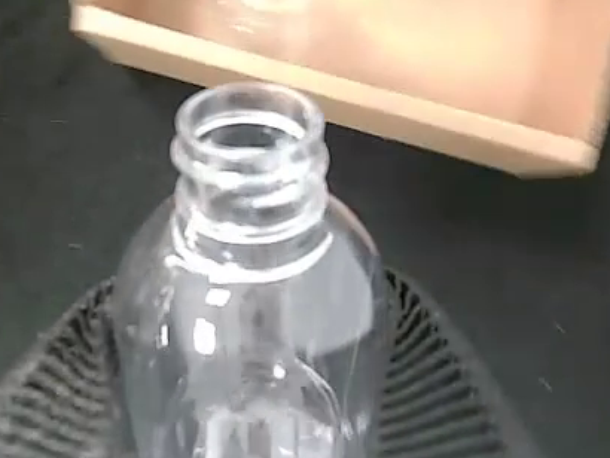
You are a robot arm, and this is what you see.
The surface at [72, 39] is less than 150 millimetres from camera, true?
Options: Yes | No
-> No
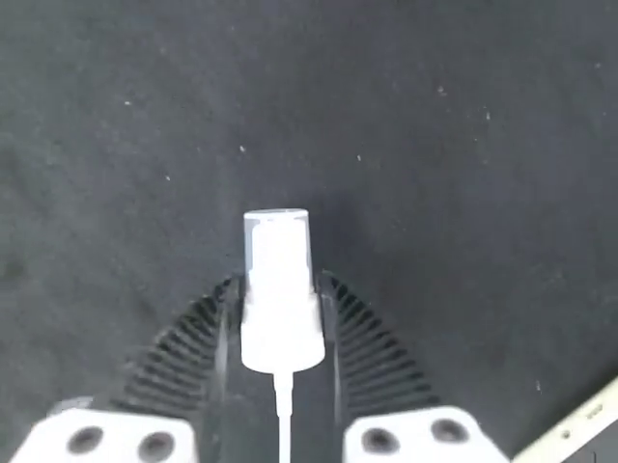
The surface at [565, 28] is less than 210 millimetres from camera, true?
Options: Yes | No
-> Yes
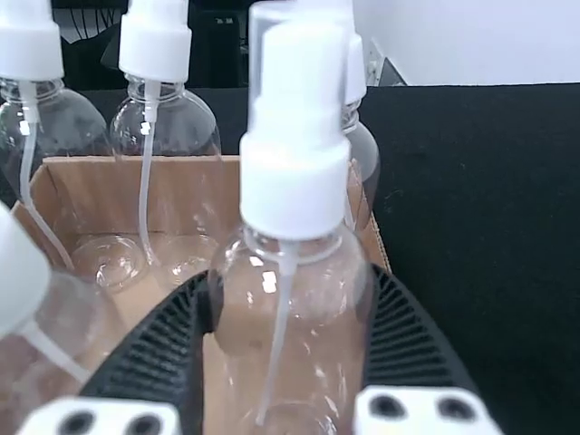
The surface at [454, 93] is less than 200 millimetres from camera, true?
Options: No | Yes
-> No
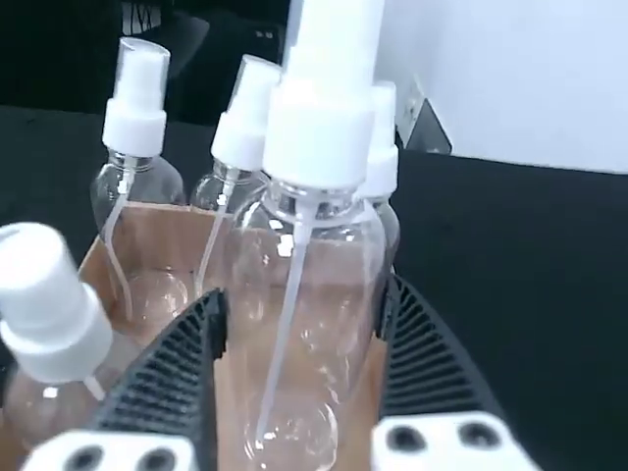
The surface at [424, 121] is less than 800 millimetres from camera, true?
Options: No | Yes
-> No
